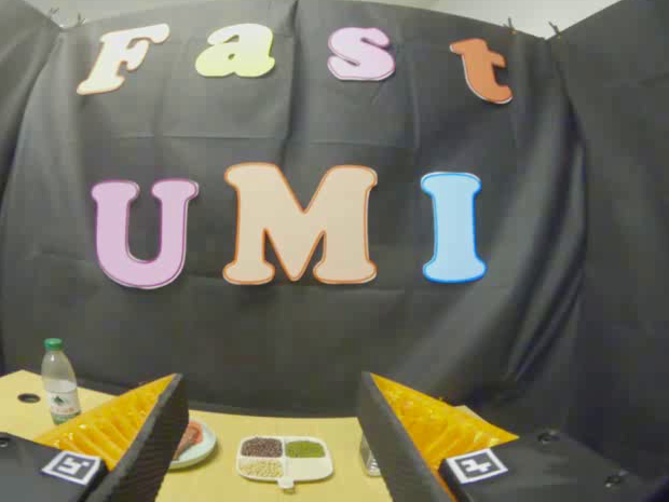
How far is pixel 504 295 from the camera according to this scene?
0.814m

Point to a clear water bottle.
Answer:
[59,382]

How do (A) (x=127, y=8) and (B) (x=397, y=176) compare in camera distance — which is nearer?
(B) (x=397, y=176)

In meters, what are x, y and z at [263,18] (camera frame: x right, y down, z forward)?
(-0.180, -0.786, 0.816)

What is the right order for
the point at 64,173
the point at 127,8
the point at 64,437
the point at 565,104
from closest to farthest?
the point at 64,437 < the point at 64,173 < the point at 565,104 < the point at 127,8

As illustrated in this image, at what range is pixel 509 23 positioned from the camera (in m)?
1.015

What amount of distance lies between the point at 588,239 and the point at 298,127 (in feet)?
2.887

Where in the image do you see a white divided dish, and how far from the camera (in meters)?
(284, 461), 0.499 meters

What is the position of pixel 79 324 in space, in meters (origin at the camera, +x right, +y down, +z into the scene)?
(-0.664, 0.234, 0.741)

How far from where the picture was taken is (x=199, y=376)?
773mm

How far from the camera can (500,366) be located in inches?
32.41

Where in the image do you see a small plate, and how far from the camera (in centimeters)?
(194, 444), 51.9 centimeters

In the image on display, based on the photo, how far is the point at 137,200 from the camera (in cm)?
76.8

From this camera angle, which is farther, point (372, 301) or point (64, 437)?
point (372, 301)

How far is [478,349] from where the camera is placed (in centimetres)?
80.9

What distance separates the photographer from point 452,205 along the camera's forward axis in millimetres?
828

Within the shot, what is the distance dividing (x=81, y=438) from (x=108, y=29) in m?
1.351

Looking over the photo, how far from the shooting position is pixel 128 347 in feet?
2.483

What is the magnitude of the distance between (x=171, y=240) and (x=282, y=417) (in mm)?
570

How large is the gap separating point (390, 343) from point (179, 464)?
1.806ft
